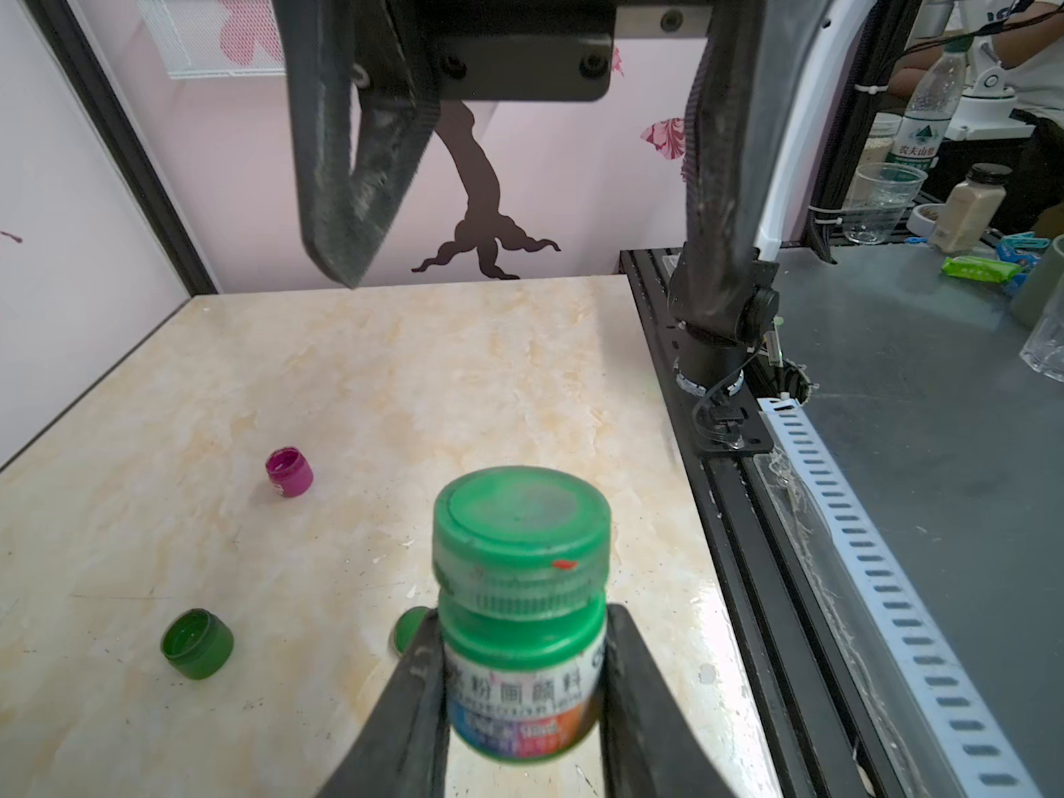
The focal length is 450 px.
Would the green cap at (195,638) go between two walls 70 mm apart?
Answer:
yes
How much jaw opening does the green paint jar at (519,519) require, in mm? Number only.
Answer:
30
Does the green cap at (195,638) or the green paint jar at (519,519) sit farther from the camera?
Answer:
green cap
